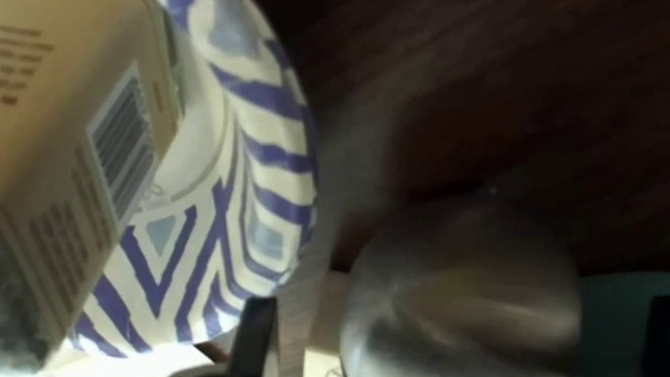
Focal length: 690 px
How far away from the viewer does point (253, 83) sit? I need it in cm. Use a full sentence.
The estimated depth of point (253, 83) from the camera is 12.0 cm.

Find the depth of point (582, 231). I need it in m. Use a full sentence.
The estimated depth of point (582, 231) from the camera is 0.179 m.

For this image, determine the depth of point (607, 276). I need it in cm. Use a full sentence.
The camera sees point (607, 276) at a depth of 18.6 cm.

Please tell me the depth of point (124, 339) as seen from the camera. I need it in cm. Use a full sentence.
Measured from the camera, point (124, 339) is 18.2 cm away.

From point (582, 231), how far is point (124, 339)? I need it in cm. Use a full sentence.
In the real scene, point (582, 231) and point (124, 339) are separated by 12.5 cm, point to point.

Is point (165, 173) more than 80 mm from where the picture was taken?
Yes.

